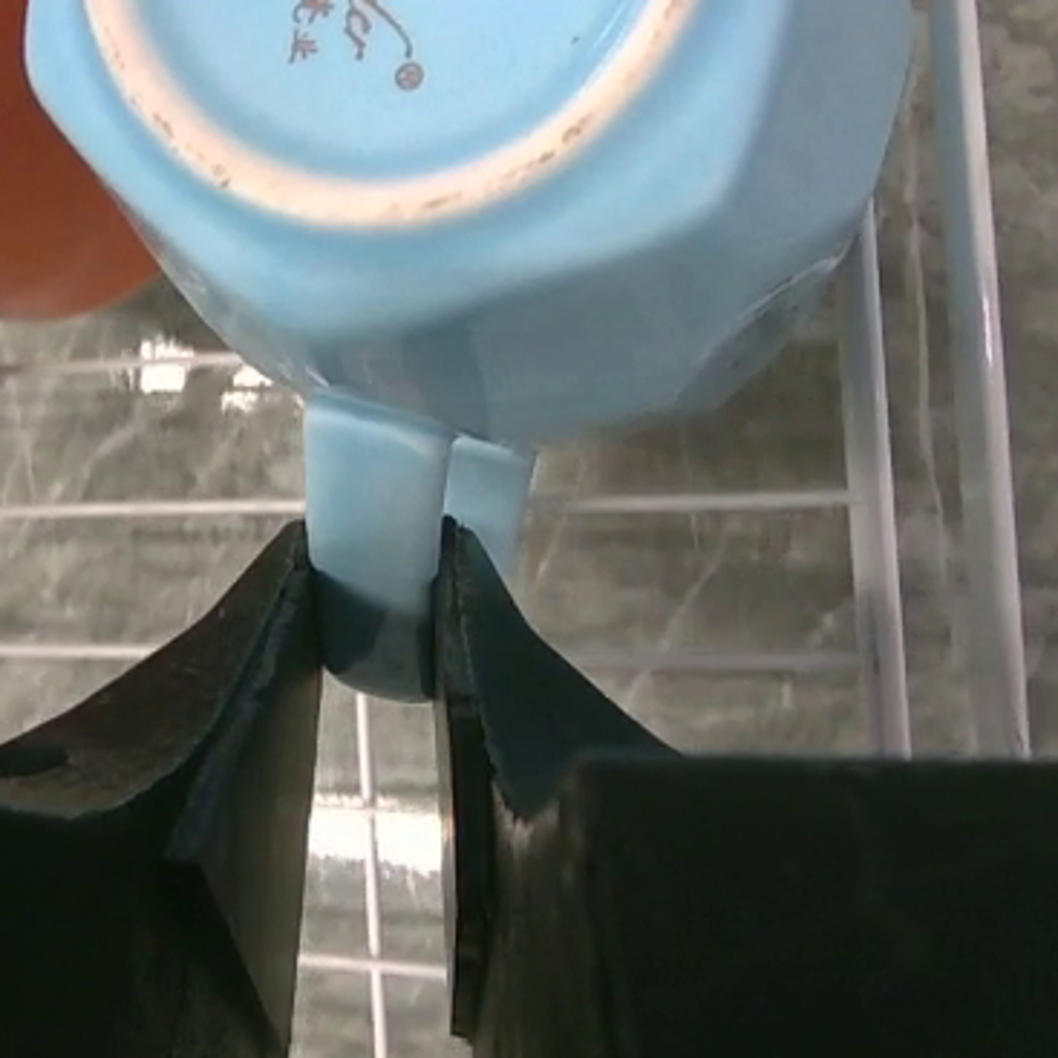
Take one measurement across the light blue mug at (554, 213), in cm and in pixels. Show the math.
Physical size ~ 6.4 cm
Opposite edges: (131, 213), (860, 213)
Size in pixels = 860 - 131 = 729 px
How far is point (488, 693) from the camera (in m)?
0.090
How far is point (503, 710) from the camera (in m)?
0.087
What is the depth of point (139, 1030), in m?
0.062
